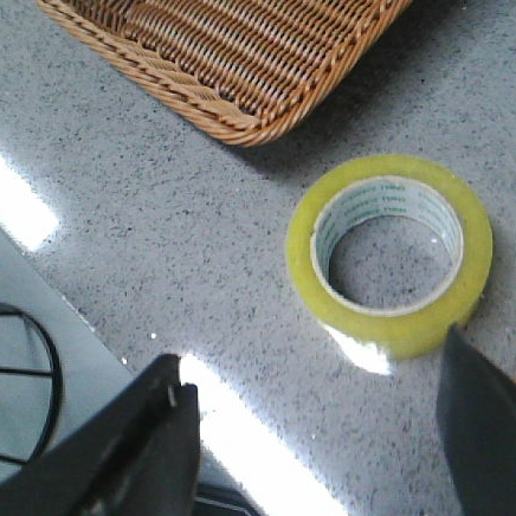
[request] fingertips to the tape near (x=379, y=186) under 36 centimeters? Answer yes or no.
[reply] yes
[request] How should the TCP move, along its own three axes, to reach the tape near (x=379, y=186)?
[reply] 4.0 centimeters to the right, then 2.2 centimeters down, then 22.6 centimeters forward
